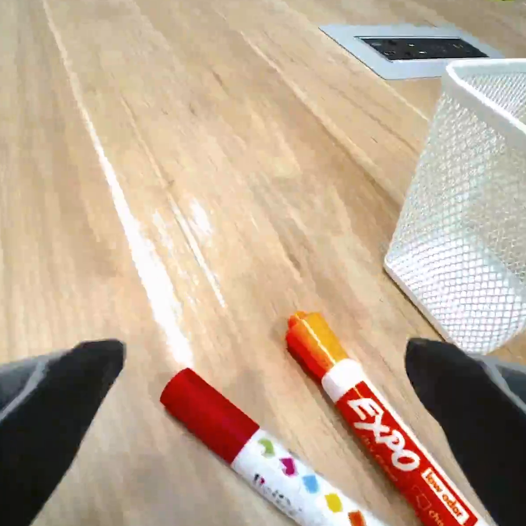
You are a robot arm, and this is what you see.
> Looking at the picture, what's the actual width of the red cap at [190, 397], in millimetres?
17 mm
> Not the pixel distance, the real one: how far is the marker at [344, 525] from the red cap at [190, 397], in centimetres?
6.6 cm
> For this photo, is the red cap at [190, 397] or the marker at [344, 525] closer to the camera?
The marker
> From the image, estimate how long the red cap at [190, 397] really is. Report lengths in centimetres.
3.5 cm
